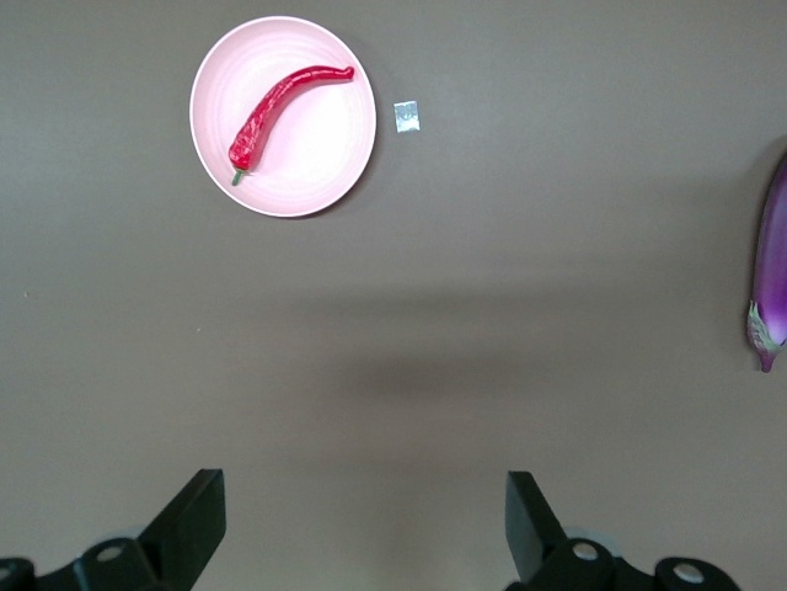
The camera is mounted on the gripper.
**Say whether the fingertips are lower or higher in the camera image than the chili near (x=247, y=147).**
Lower.

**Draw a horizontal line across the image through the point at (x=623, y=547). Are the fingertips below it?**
No.

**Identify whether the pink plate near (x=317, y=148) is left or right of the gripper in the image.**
left

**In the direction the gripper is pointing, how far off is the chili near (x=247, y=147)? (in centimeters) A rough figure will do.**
36

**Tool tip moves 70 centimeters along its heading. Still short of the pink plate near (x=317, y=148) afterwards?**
No.

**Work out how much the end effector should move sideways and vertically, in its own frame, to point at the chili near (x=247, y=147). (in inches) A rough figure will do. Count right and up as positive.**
[-6, 8]

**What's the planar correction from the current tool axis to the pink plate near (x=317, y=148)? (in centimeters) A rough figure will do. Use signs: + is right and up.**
[-8, 20]

